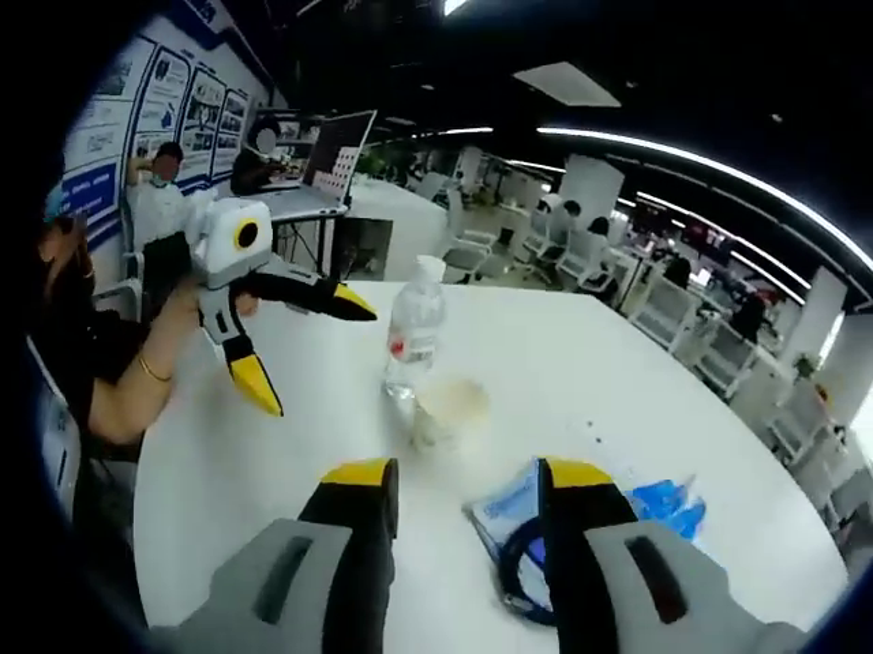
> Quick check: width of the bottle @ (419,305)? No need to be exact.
approximately 2 inches
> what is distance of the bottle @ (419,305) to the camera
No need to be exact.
approximately 12 inches
